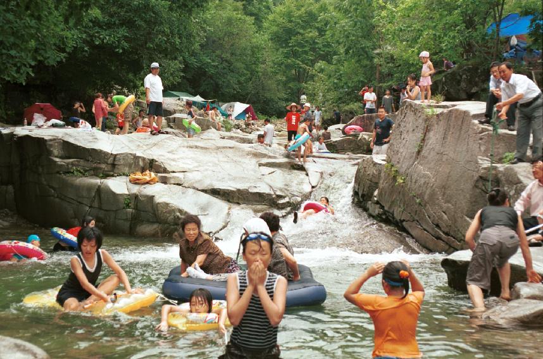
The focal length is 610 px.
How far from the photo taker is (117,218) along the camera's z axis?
52.6 ft

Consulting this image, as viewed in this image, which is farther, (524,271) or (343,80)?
(343,80)

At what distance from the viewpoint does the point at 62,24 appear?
16.3 meters

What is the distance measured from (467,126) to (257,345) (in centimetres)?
875

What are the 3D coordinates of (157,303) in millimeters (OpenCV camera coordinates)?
(-1539, 1680, 8234)

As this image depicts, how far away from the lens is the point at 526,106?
34.1ft

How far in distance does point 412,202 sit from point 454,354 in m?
7.62

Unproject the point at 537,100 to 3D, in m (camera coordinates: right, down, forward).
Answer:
(4.52, -1.34, 10.33)

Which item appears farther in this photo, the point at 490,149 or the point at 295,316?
the point at 490,149

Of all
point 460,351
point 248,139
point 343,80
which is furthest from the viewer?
point 343,80

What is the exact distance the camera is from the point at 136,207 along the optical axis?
52.1 ft

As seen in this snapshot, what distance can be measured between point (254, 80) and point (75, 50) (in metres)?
31.2

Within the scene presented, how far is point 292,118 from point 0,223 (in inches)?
401

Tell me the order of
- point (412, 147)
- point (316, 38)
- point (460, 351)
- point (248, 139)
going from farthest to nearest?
point (316, 38), point (248, 139), point (412, 147), point (460, 351)

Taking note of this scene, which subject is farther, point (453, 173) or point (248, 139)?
point (248, 139)

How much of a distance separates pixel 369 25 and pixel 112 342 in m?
32.0

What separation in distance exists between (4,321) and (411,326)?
17.1ft

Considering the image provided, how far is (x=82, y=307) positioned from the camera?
294 inches

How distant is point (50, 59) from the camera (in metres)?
17.7

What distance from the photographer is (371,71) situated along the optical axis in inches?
1425

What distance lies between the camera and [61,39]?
17844mm

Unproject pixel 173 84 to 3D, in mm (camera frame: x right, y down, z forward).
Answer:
(-7579, -7311, 46812)

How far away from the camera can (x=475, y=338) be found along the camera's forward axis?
6.60 m
